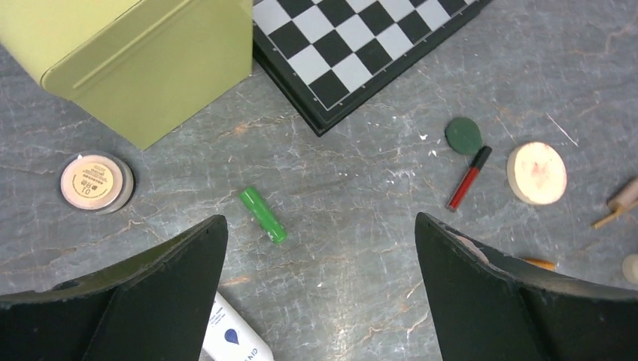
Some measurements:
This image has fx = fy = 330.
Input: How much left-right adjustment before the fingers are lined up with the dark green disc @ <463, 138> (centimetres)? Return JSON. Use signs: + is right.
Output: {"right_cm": 18.9}
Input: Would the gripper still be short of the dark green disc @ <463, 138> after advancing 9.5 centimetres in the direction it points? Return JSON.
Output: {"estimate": true}
